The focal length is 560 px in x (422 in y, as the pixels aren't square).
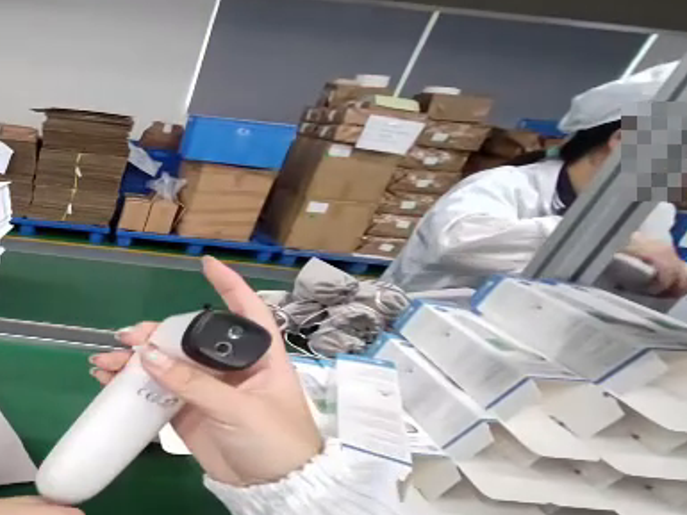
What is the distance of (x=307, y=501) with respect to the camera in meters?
0.22

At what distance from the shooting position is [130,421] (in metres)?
0.24

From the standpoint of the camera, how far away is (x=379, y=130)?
11.210 feet

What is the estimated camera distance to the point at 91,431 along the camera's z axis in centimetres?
23.5

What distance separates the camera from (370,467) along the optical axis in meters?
0.24

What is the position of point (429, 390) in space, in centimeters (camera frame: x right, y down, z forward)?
(7.2, 15.9, 58.8)

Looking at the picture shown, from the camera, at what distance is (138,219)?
3296 mm

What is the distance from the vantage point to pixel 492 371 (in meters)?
0.57

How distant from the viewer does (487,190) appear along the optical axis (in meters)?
1.19

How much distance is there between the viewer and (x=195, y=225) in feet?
11.12
